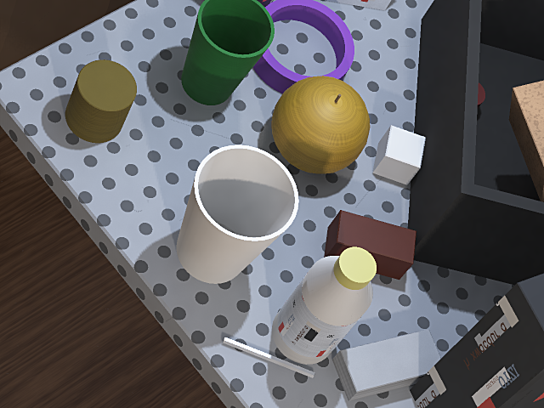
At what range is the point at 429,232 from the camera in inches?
52.99

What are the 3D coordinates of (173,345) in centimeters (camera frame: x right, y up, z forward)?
(-13.5, -19.4, 220.7)

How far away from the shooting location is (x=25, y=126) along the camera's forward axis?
4.378ft

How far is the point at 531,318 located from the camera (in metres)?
1.148

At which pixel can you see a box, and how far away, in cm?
[386, 364], 130.7 cm

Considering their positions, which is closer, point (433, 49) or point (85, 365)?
point (433, 49)

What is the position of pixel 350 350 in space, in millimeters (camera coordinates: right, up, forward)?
(64, -119, 1303)

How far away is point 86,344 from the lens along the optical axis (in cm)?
216.8

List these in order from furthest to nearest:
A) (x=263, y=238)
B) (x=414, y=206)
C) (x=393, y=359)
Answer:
(x=414, y=206) > (x=393, y=359) > (x=263, y=238)

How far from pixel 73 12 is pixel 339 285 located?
3.236ft

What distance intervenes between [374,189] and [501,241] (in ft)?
0.422

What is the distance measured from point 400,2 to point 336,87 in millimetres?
203

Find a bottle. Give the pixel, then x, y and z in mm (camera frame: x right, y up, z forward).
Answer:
(325,306), at (41, -78, 1229)

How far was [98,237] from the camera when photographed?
1325mm

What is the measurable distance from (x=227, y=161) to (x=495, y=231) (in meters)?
0.236

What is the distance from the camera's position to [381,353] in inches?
51.60

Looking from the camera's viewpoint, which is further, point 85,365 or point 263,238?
point 85,365

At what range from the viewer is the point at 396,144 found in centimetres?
140.0

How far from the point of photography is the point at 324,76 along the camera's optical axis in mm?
1369
